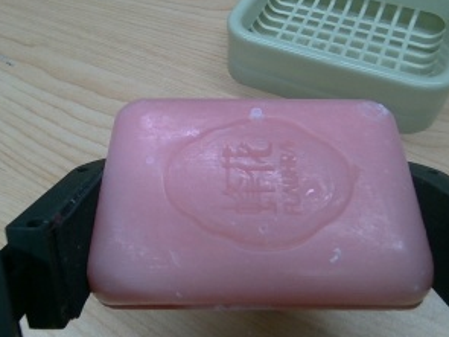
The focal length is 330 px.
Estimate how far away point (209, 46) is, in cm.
22.1
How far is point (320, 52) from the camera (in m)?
0.164
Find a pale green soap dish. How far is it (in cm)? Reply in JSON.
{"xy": [350, 46], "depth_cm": 19.5}
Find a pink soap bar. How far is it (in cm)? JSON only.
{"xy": [261, 203], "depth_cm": 7.2}
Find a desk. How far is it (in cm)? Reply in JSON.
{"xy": [17, 81], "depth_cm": 21.6}
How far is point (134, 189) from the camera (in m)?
0.075
